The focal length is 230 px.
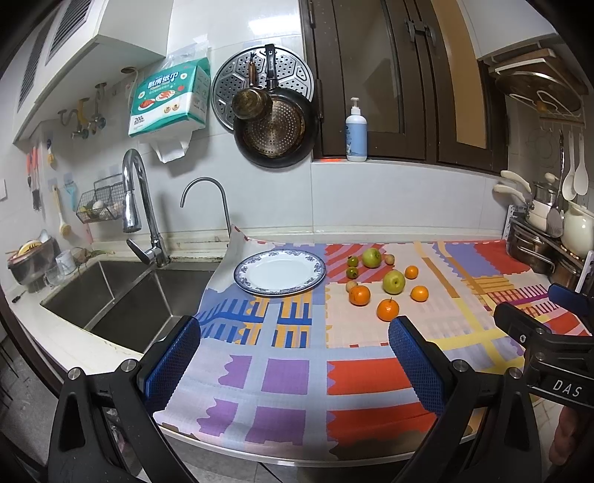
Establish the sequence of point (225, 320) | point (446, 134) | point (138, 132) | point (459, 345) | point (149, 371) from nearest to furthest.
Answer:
point (149, 371) → point (459, 345) → point (225, 320) → point (138, 132) → point (446, 134)

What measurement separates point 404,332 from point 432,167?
25.66 inches

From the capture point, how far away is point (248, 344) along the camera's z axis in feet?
1.138

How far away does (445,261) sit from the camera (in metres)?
0.545

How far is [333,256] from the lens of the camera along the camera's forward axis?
2.040 ft

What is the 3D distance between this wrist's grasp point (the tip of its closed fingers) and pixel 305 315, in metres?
0.288

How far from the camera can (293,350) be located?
333 millimetres

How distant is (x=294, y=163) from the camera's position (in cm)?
58.7

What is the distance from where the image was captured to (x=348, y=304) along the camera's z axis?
1.403ft

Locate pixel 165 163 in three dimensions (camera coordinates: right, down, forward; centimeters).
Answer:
(-38.7, -26.7, 56.8)

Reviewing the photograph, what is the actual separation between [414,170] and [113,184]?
106.4cm

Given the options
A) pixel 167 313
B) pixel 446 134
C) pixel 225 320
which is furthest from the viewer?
pixel 167 313

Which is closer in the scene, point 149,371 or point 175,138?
point 149,371

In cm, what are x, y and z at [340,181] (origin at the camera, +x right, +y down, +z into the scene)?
(12.7, -19.7, 60.1)

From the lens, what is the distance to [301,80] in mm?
482

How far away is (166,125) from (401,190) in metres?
0.671

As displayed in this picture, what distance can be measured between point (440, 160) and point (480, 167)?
18.3 centimetres

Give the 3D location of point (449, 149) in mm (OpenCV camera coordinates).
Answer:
(509, -337, 563)

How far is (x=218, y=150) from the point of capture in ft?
1.942

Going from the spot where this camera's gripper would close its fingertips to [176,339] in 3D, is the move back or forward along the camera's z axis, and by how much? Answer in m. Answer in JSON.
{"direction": "back", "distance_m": 0.048}

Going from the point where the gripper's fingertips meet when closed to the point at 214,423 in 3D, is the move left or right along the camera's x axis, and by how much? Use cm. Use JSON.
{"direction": "left", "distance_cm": 9.8}

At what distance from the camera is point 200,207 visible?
2.218 ft

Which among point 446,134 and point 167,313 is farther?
point 167,313

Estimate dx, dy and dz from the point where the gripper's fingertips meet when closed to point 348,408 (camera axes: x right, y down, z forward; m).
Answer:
(0.068, 0.159, 0.099)

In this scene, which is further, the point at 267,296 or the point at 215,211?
the point at 215,211

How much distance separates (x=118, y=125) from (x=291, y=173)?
703mm

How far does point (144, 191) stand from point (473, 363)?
872 mm
